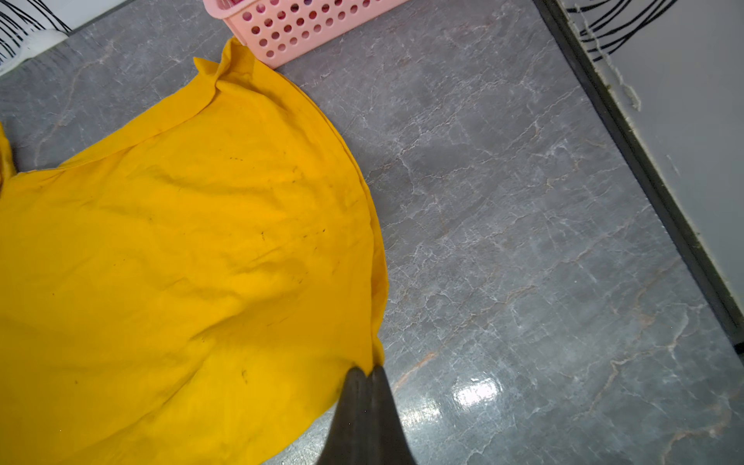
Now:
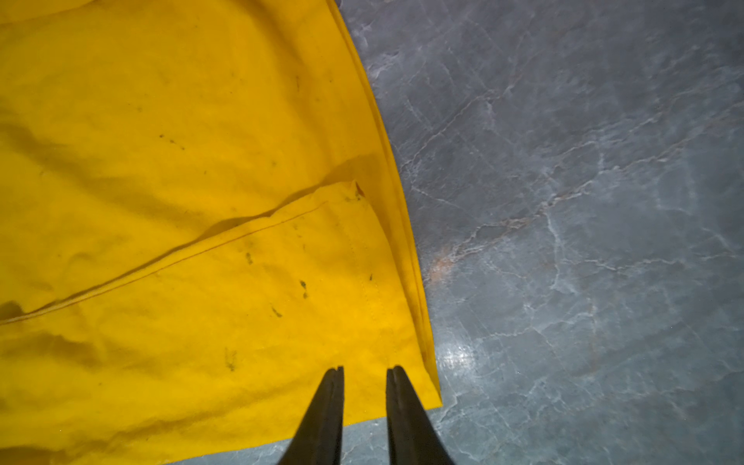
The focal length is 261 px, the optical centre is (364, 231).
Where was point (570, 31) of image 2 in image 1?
[392, 82]
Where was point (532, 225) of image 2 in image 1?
[395, 165]
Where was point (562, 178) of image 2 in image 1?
[404, 141]
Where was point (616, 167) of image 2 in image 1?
[427, 131]
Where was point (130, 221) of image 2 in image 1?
[200, 204]
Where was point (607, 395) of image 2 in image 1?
[456, 245]
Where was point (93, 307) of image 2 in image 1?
[179, 253]
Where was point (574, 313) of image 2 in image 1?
[427, 204]
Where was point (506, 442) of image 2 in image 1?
[409, 287]
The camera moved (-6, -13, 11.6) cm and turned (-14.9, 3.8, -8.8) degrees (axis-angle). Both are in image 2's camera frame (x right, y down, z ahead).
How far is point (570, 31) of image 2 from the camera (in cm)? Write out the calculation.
Match in image 1: (392, 82)
Lens distortion: small, but non-square pixels can throw off triangulation
Estimated depth ~ 13.0 cm
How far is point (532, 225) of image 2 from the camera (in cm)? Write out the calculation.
Match in image 1: (395, 165)
Lens distortion: small
Without the rotation = (395, 165) rotated by (14.9, -3.8, 8.8) degrees = (396, 92)
Parallax in x = 396 - 532 = -136 px
Pixels from centre = 396 - 364 = 32 px
Depth = (focal length * move right - pixels from centre * move ahead) / parallax = (261 * (-6) - 32 * 11.6) / (-136) = (-1566 - 371.2) / (-136) = -1937.2 / (-136) = 14.2 cm
